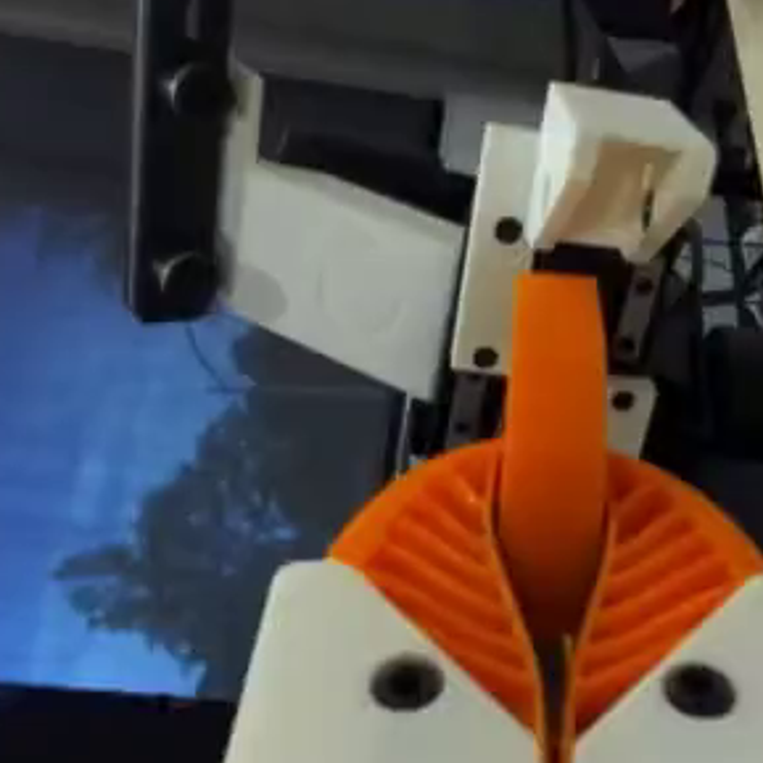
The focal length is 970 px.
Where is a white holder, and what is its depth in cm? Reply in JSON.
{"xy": [611, 167], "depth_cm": 23.7}
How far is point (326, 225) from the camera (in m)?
0.325
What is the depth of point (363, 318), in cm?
32.7
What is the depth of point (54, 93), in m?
2.744
